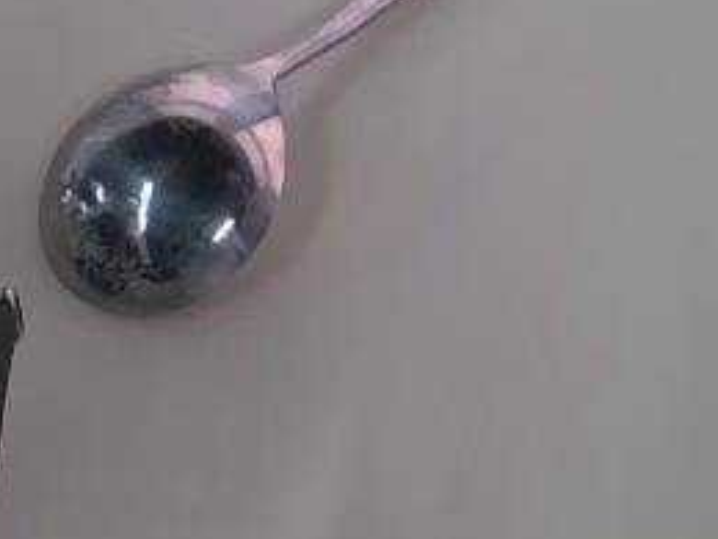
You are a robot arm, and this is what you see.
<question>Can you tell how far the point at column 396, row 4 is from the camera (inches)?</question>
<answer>9.5 in</answer>
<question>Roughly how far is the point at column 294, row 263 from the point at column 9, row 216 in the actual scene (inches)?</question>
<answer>2.1 in</answer>
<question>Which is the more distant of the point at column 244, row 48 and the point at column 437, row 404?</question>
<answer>the point at column 244, row 48</answer>
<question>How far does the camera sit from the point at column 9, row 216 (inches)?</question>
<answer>7.9 in</answer>
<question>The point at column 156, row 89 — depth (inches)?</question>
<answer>8.3 in</answer>
